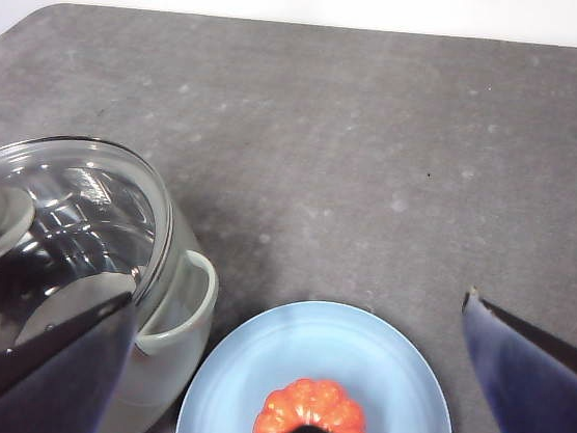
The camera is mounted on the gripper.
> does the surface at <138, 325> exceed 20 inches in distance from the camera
No.
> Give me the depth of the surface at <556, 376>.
3.5 inches.
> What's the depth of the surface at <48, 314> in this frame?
17.7 inches.
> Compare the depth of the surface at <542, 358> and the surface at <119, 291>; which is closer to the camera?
The surface at <542, 358>.
